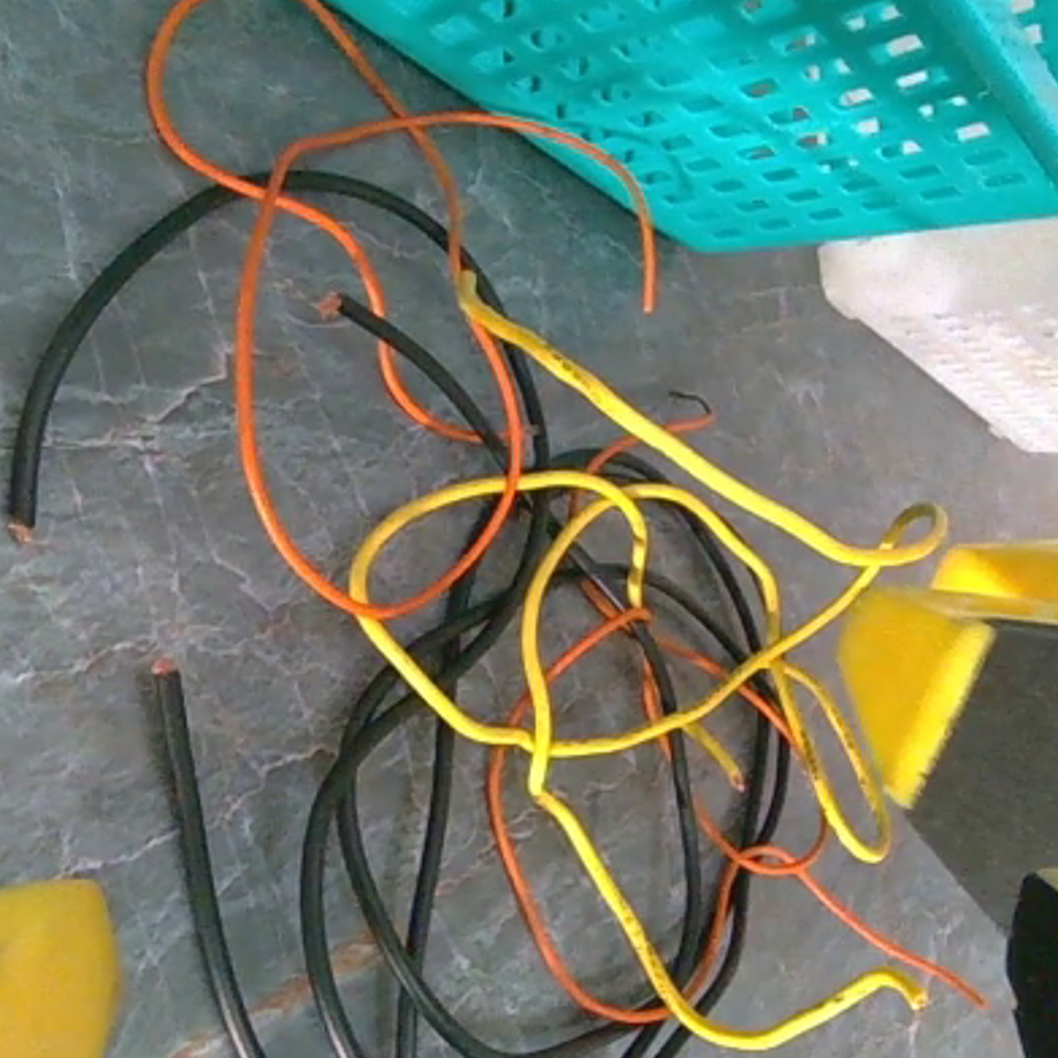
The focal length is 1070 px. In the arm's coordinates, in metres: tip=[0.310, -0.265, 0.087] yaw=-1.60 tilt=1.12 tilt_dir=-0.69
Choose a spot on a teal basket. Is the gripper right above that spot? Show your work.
Teal basket: pixel (813, 60)
Spot straight below the gripper: (116, 925)
Error right in the image ≈ 0.069 m
Error up in the image ≈ 0.144 m
Image right, in the arm's axes = (cos(yaw), sin(yaw)) = (cos(-1.60), sin(-1.60)) = (-0.029, -1.000)
Image up, in the arm's axes = (-sin(yaw), cos(yaw)) = (1.000, -0.029)
Move = error right × image right + error up × image up = 0.069 × (-0.029, -1.000) + 0.144 × (1.000, -0.029) = (0.142, -0.073) m
Target = tip + move = (0.310, -0.265) + (0.142, -0.073) = (0.452, -0.338) m
Length of the move = √(0.142² + (-0.073)²) = 0.160 m
Lined up (within 0.02 m)? 0.160 ≥ 0.02, so no
